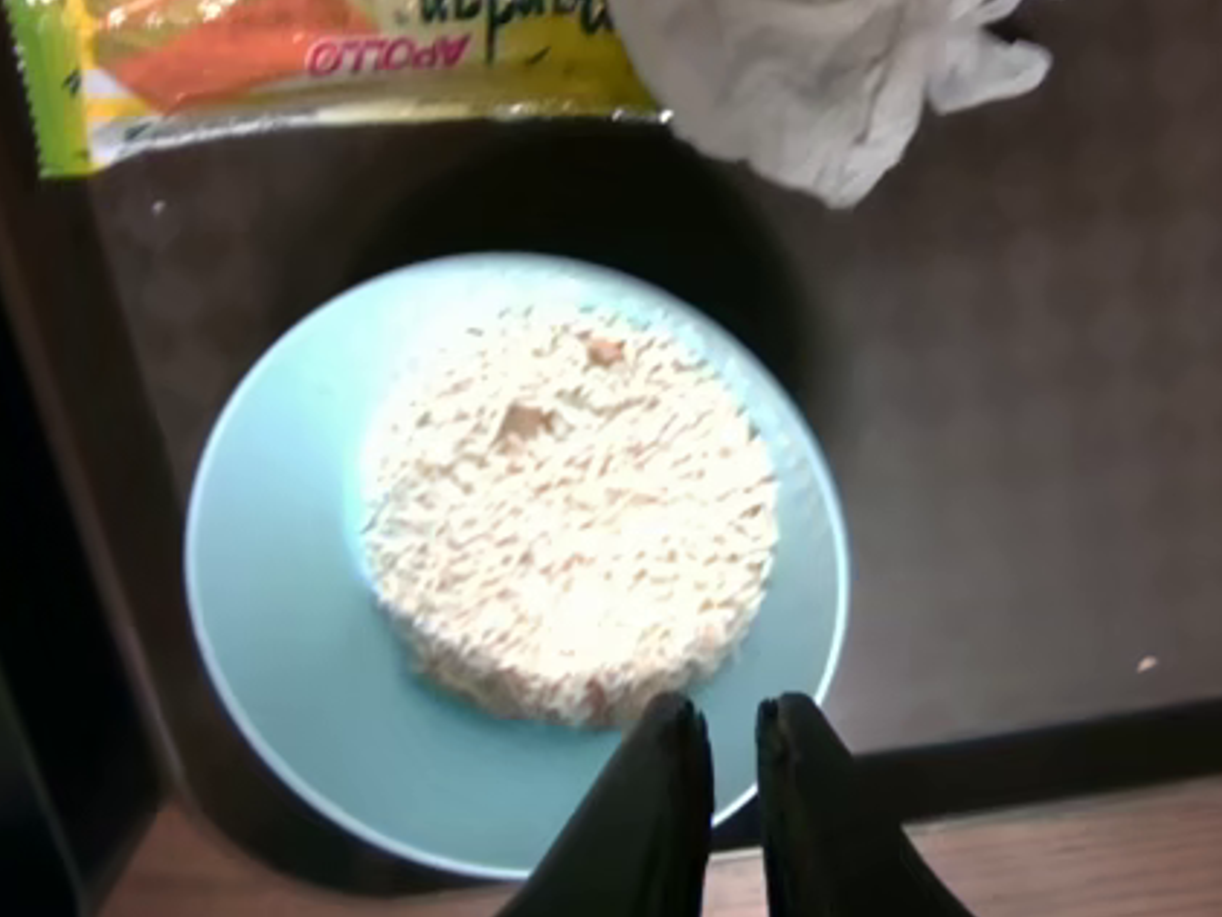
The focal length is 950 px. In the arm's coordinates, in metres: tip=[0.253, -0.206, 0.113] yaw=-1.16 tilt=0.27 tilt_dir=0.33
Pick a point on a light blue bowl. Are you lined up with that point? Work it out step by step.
Light blue bowl: at (445, 782)
Going straight down, the gripper lands at: (705, 475)
Error right in the image ≈ -0.054 m
Error up in the image ≈ -0.062 m
Image right, in the arm's axes = (cos(yaw), sin(yaw)) = (cos(-1.16), sin(-1.16)) = (0.399, -0.917)
Image up, in the arm's axes = (-sin(yaw), cos(yaw)) = (0.917, 0.399)
Move = error right × image right + error up × image up = -0.054 × (0.399, -0.917) + (-0.062) × (0.917, 0.399) = (-0.078, 0.025) m
Goal = tip + move = (0.253, -0.206) + (-0.078, 0.025) = (0.175, -0.181) m
Length of the move = √((-0.078)² + 0.025²) = 0.082 m
Lined up (within 0.02 m)? 0.082 ≥ 0.02, so no
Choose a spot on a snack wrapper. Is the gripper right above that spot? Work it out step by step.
Snack wrapper: at (227, 10)
Going straight down, the gripper lands at: (705, 475)
Error right in the image ≈ -0.095 m
Error up in the image ≈ 0.094 m
Image right, in the arm's axes = (cos(yaw), sin(yaw)) = (cos(-1.16), sin(-1.16)) = (0.399, -0.917)
Image up, in the arm's axes = (-sin(yaw), cos(yaw)) = (0.917, 0.399)
Move = error right × image right + error up × image up = -0.095 × (0.399, -0.917) + 0.094 × (0.917, 0.399) = (0.048, 0.125) m
Goal = tip + move = (0.253, -0.206) + (0.048, 0.125) = (0.301, -0.081) m
Length of the move = √(0.048² + 0.125²) = 0.134 m
Lined up (within 0.02 m)? 0.134 ≥ 0.02, so no
